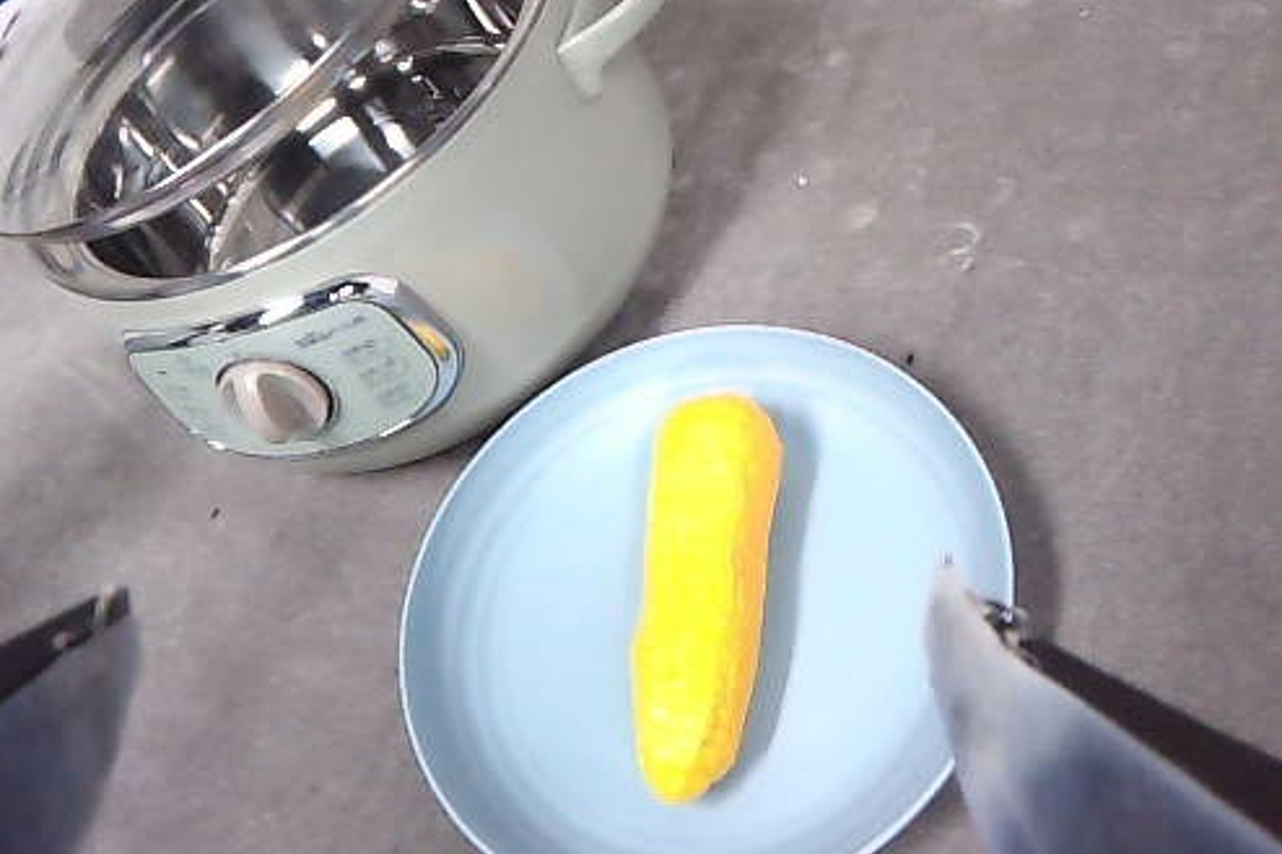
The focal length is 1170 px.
Q1. Sweeping upward from the bottom border of the picture, would the corn be reached before the open steamer?
A1. yes

Q2. If the open steamer were pushed toward the right edge of the photo, would it get horizontally farther from the corn?
A2. no

Q3. Which arrow key, left or right, moves a cursor on this image from the corn toward the open steamer?
A3. left

